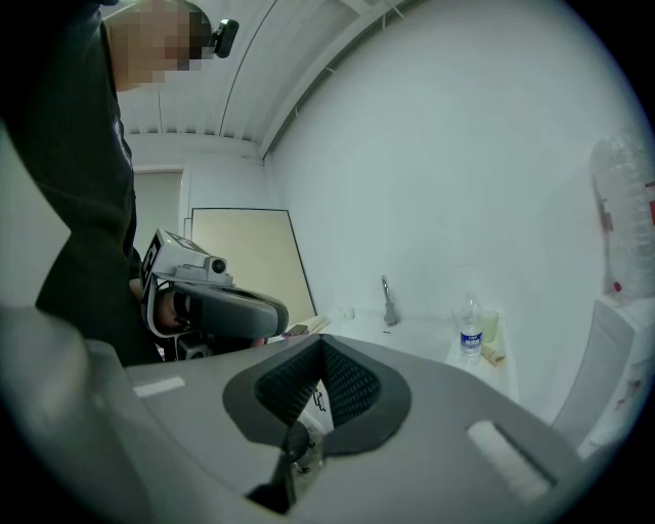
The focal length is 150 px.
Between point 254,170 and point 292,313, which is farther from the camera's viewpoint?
point 254,170

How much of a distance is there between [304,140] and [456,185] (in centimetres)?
134.4

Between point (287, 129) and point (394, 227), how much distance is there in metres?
1.76

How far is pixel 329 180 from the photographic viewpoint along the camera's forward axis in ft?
3.52

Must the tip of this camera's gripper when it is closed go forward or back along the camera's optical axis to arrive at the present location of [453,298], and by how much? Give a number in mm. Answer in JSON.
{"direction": "forward", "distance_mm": 440}

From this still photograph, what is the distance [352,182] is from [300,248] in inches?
31.47

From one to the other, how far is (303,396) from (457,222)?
745 mm

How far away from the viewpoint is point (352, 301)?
102.7 centimetres

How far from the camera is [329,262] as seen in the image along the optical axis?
1176mm

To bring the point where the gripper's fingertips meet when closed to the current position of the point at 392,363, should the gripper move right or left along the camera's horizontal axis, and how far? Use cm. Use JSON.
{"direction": "right", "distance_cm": 4.1}

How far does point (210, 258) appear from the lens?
0.16m

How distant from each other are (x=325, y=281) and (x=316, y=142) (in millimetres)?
1173

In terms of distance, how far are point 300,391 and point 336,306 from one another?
112.8cm

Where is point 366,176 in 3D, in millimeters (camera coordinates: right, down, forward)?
(244, -477, 826)

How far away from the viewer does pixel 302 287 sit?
4.666 ft

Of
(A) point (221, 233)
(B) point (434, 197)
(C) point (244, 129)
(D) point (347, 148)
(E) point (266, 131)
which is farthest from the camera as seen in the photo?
(E) point (266, 131)

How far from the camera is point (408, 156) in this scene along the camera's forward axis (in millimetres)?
621

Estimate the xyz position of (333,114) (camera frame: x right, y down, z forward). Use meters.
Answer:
(0.062, -1.122, 0.944)

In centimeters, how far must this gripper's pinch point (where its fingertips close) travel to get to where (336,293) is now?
106.4

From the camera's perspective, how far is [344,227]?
101.4 centimetres

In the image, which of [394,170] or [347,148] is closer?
[394,170]

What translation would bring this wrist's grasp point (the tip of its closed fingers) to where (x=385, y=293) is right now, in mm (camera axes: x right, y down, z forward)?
(282, 108, 562)

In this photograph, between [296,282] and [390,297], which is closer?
[390,297]

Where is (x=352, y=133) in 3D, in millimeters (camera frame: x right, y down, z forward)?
(180, -819, 846)

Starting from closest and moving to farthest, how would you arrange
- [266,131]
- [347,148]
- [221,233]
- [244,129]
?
[347,148]
[221,233]
[244,129]
[266,131]

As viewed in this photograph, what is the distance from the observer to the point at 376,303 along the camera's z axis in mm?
877

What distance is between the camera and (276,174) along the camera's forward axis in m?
1.76
